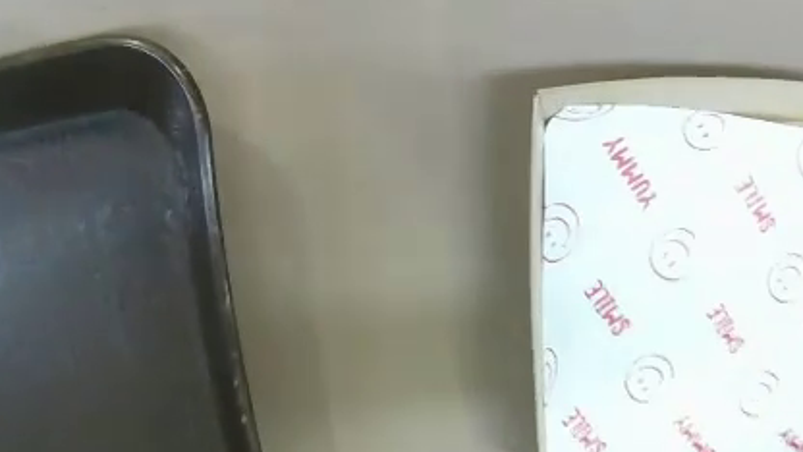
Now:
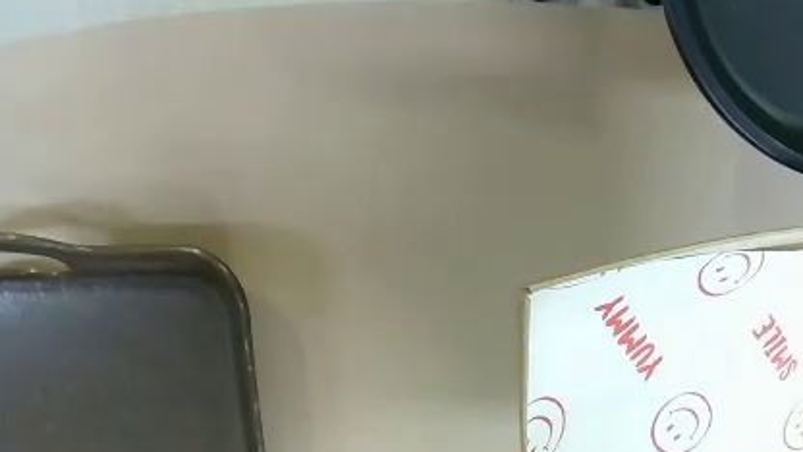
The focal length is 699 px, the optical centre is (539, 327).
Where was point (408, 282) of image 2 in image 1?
[475, 89]
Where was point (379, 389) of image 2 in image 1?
[431, 269]
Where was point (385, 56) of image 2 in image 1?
out of view
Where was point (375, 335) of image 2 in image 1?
[423, 178]
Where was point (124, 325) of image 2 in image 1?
[22, 208]
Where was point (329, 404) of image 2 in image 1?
[350, 303]
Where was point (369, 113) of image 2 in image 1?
out of view
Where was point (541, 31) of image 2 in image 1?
out of view
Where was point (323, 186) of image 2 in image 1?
out of view
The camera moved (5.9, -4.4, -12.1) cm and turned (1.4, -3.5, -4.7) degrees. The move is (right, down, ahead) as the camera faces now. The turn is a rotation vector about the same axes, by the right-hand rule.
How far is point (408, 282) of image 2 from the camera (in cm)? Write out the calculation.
Same point in image 1: (475, 89)
Lens distortion: too large to triangulate
Estimated depth ≈ 31.7 cm
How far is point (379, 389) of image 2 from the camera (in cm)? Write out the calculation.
Same point in image 1: (431, 269)
Lens distortion: small
Without the rotation = (431, 269) rotated by (-1.4, 3.5, 4.7) degrees = (479, 280)
Parallax in y = 280 - 389 = -109 px
Pixels from centre = 280 - 327 = -47 px
Depth = (focal length · move down - pixels from centre · move ahead) / parallax = (699 · (-4.4) - (-47) · (-12.1)) / (-109) = (-3075.6 - 568.7) / (-109) = -3644.3 / (-109) = 33.4 cm
